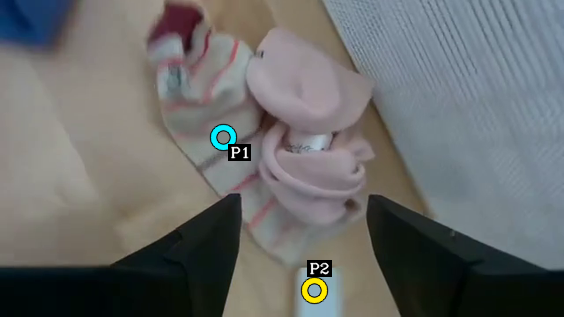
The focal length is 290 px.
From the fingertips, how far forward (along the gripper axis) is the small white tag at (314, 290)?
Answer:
Approx. 4.6 centimetres.
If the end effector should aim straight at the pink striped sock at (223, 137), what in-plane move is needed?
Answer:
Left by 4.4 centimetres and up by 0.8 centimetres.
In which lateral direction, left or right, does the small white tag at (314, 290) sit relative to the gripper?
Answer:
Right.
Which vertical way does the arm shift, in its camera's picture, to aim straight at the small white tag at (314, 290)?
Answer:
Down.
